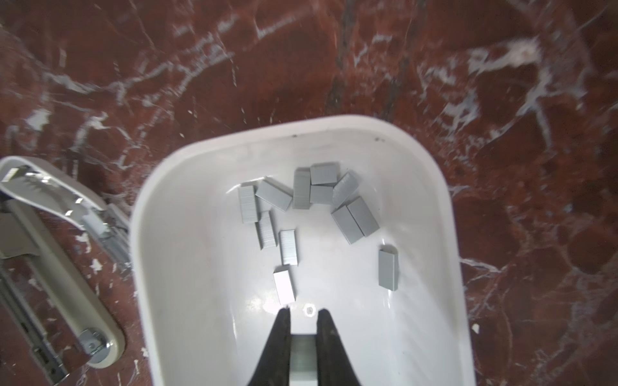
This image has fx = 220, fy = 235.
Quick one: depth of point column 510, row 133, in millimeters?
163

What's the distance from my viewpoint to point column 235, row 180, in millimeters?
168

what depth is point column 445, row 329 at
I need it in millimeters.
116

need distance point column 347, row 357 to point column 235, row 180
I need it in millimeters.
133

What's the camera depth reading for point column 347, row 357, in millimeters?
67

